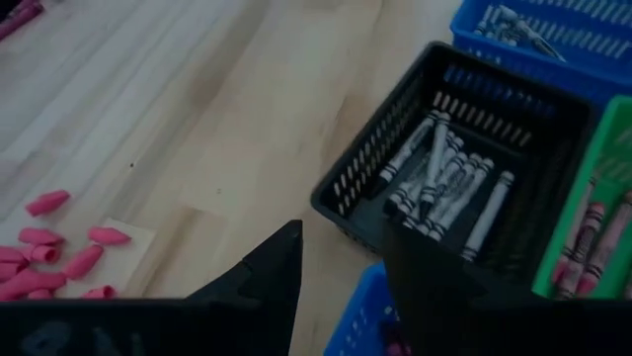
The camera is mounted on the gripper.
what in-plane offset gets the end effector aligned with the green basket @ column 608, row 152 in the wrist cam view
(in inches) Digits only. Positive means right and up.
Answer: [7.2, 0.0]
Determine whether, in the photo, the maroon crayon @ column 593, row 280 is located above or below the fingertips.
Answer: below
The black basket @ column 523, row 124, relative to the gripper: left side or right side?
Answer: right
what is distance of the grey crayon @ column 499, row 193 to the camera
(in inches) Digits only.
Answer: 8.5
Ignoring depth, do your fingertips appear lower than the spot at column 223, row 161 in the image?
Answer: yes
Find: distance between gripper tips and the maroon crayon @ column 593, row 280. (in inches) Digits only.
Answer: 6.9
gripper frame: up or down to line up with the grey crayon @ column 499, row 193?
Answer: down
